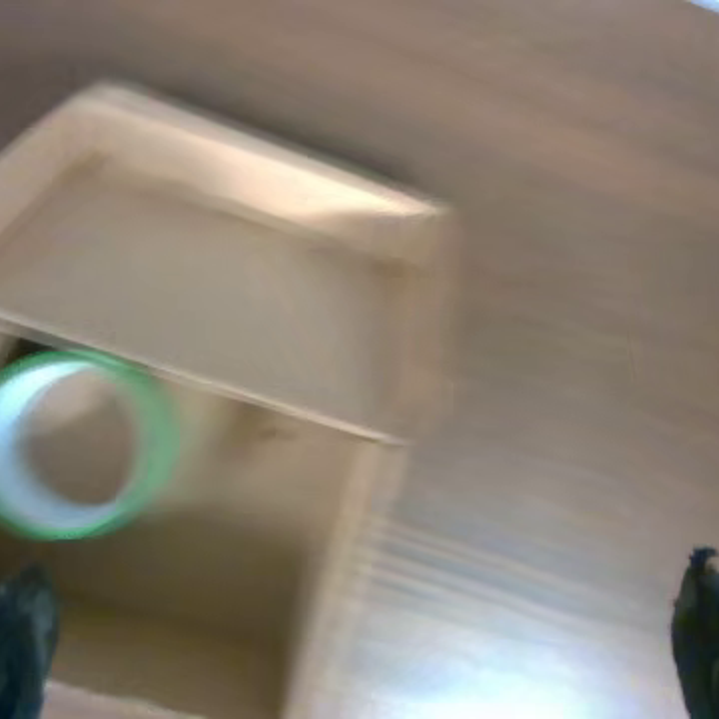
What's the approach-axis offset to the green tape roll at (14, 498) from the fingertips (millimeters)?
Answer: About 203 mm
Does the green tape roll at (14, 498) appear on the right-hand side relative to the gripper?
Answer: No
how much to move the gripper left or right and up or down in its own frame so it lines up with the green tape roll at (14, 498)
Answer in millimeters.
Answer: Left: 184 mm, then down: 135 mm
